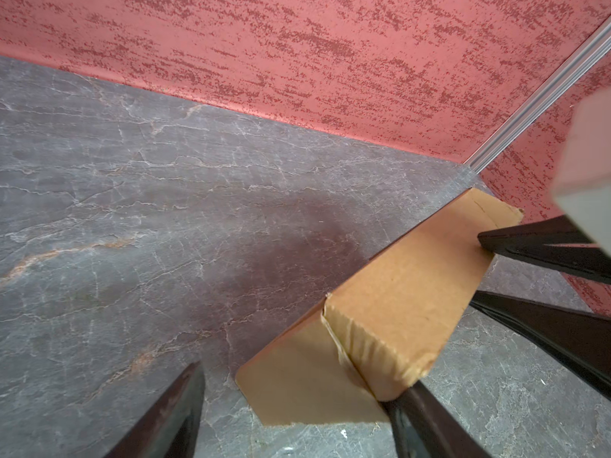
farther from lens, the spot at (x=509, y=427) or the matt grey stone-look floor located at (x=127, y=218): spot at (x=509, y=427)
depth reading for the spot at (x=434, y=147) (centimetres): 66
the spot at (x=509, y=427) → the matt grey stone-look floor located at (x=127, y=218) length (centimetres): 43
the spot at (x=35, y=398) depth (centimetres): 15
camera-to-spot at (x=347, y=256) distance (centimetres): 33
greater camera distance (the spot at (x=322, y=430), the spot at (x=225, y=134)): spot at (x=225, y=134)
the spot at (x=566, y=251) camera distance (centimetres): 15
straight-line distance the spot at (x=322, y=430) to the spot at (x=347, y=256) (centimetres): 17
